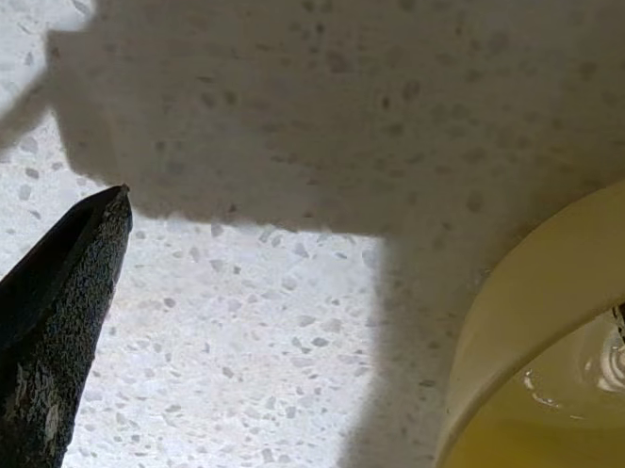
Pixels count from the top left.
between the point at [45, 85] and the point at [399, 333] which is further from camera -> the point at [399, 333]
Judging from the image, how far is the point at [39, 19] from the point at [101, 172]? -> 3.3 cm
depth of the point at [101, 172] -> 13.7 cm
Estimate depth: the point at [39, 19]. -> 12.2 cm
